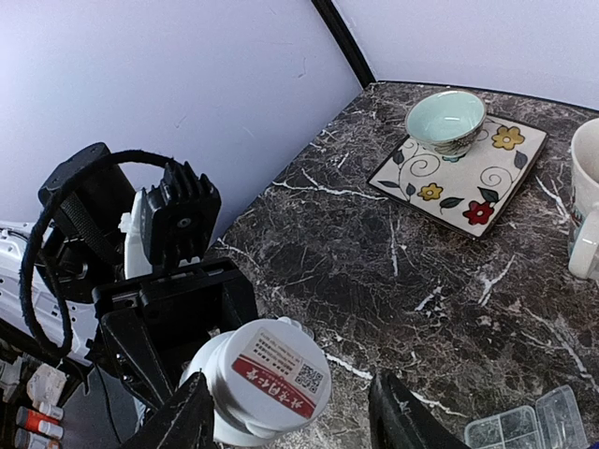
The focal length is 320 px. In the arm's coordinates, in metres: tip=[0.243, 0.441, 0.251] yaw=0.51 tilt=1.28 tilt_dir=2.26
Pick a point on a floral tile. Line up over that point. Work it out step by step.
Floral tile: pixel (464, 191)
Going straight down, the gripper lands at: (291, 388)
Offset right in the image ≈ 0.125 m
Offset up in the image ≈ 0.268 m
Image right, in the arm's axes = (cos(yaw), sin(yaw)) = (cos(0.51), sin(0.51)) = (0.873, 0.488)
Image up, in the arm's axes = (-sin(yaw), cos(yaw)) = (-0.488, 0.873)
Move = offset right · image right + offset up · image up = 0.125 · (0.873, 0.488) + 0.268 · (-0.488, 0.873) = (-0.022, 0.295) m
Target = tip + move = (0.243, 0.441) + (-0.022, 0.295) = (0.221, 0.736) m
Distance to move = √((-0.022)² + 0.295²) = 0.296 m
Lined up before the move (within 0.02 m)? 0.296 ≥ 0.02, so no
